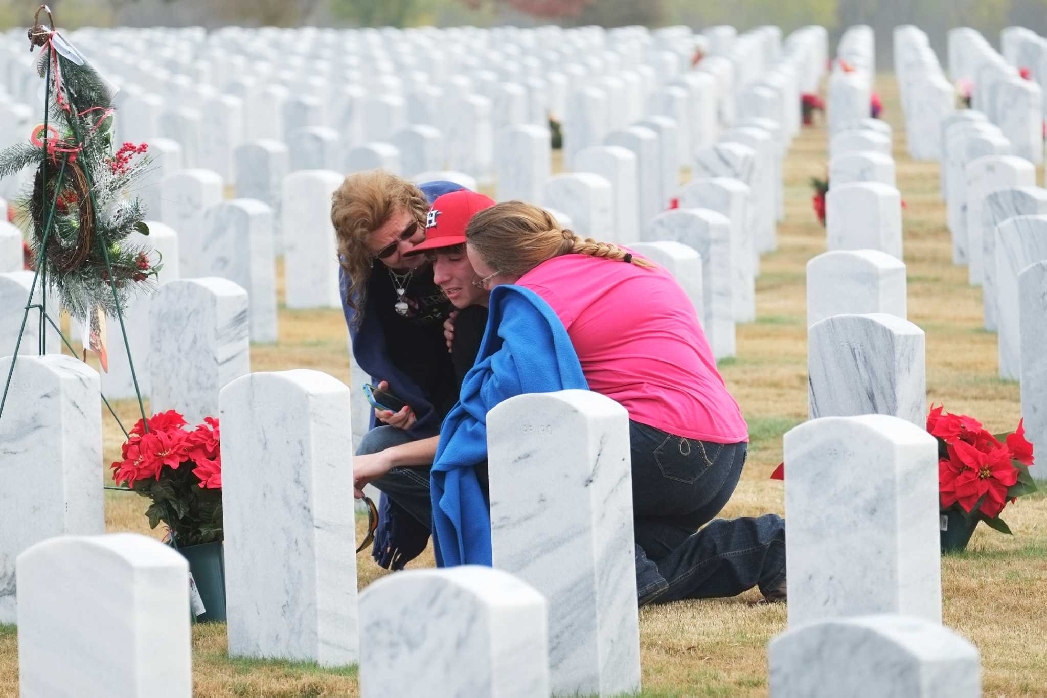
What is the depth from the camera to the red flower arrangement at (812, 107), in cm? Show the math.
Opposite edges: (811, 92), (811, 126)
Physical size across the line of sight: about 38.0 cm
Size in the image = 126 - 92 = 34 px
Focal length: about 3230 px
Distance = focal length * physical size / size in the image = 3230 * 38.0 / 34 = 3610.0 cm
